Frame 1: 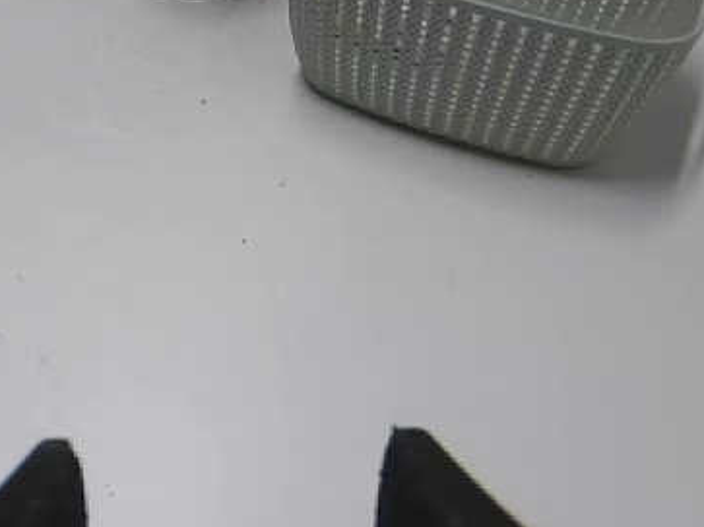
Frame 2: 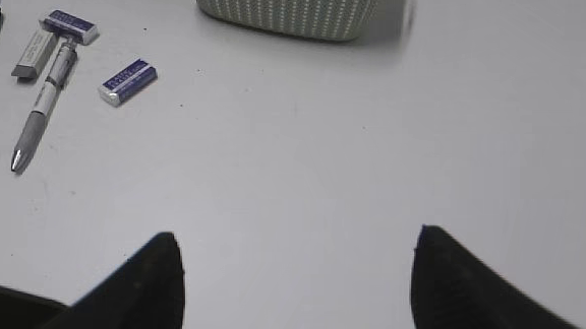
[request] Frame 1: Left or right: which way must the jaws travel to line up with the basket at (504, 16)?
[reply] Right
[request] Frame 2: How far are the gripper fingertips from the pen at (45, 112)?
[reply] 14.3 inches
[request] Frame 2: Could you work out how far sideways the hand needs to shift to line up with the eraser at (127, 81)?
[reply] Left: 5.6 inches
